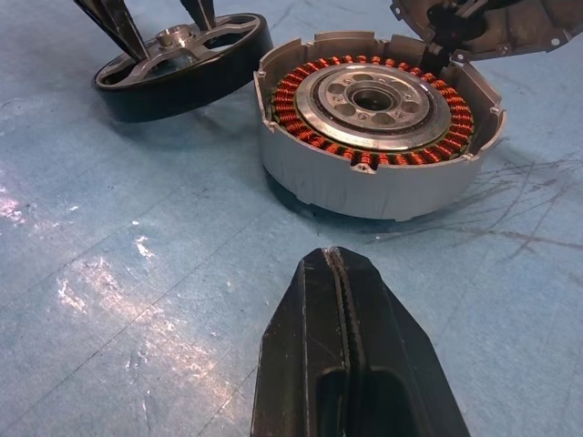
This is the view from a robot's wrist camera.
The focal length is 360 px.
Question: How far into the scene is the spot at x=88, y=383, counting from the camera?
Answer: Roughly 0.099 m.

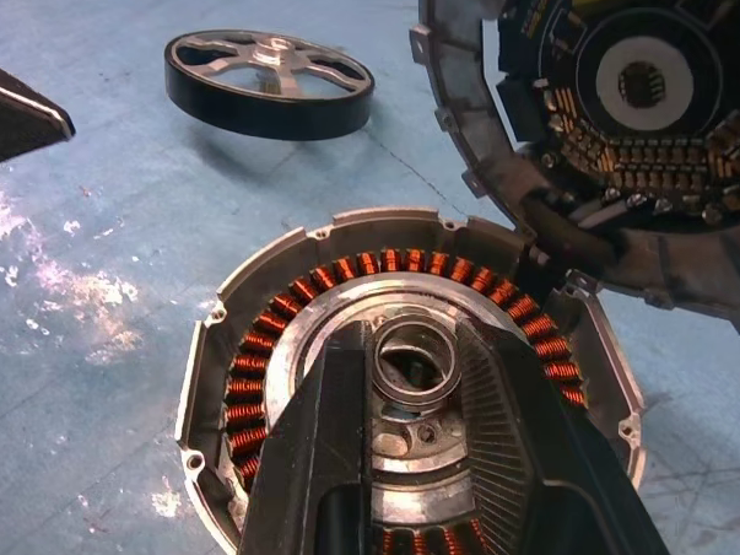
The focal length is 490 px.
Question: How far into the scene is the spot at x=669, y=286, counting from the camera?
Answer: Roughly 0.101 m.

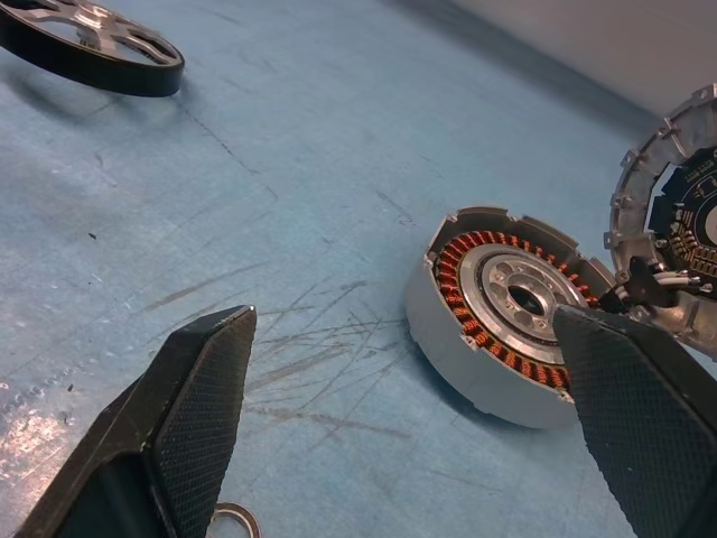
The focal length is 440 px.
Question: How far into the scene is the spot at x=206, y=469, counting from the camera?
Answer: Roughly 0.074 m.

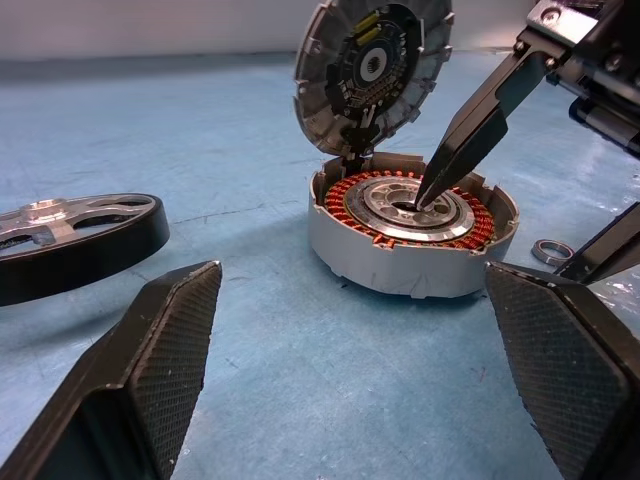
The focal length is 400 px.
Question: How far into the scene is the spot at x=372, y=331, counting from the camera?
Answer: Roughly 0.164 m.

